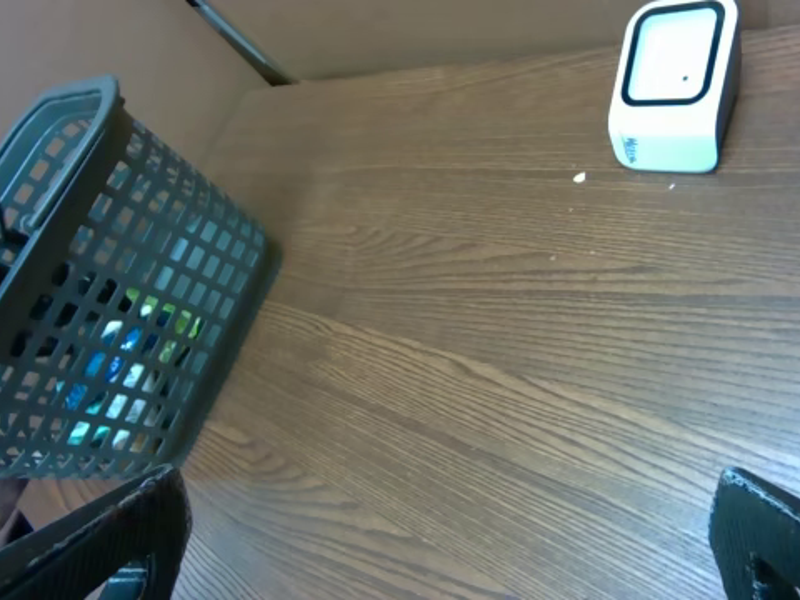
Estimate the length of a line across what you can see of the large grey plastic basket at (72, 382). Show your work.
True span ≈ 36.1 cm
Opposite edges: (5, 476), (167, 148)
Apparent span = sqrt((167 - 5)^2 + (476 - 148)^2) = 366 px
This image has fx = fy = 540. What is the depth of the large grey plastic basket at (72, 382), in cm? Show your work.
Distance from the camera = focal length * true span / apparent span = 540 * 36.1 / 366 = 53.3 cm
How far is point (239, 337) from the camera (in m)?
0.701
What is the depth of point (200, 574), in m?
0.584
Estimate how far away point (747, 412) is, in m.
0.377
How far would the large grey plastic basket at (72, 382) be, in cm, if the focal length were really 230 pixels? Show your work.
Distance from the camera = focal length * true span / apparent span = 230 * 36.1 / 366 = 22.7 cm
